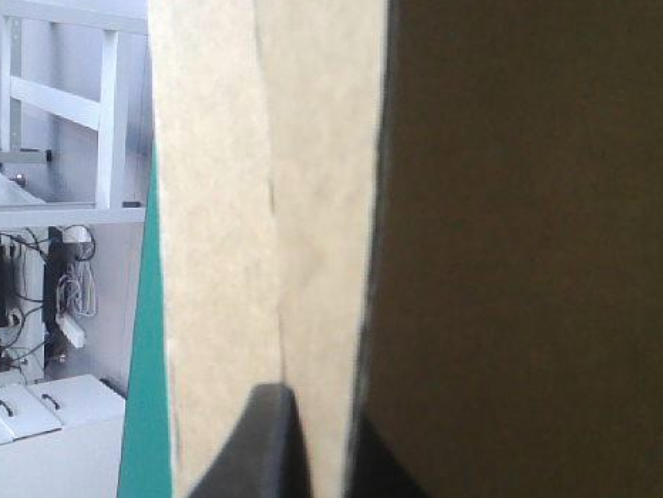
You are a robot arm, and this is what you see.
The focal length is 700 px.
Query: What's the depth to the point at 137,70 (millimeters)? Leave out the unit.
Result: 2675
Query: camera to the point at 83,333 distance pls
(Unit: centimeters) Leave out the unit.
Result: 308.0
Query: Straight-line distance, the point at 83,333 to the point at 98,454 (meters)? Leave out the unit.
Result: 0.614
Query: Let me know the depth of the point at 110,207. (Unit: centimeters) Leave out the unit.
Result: 259.0
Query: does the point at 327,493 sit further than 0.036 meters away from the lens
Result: Yes
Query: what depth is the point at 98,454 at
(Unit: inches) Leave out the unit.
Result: 105.5
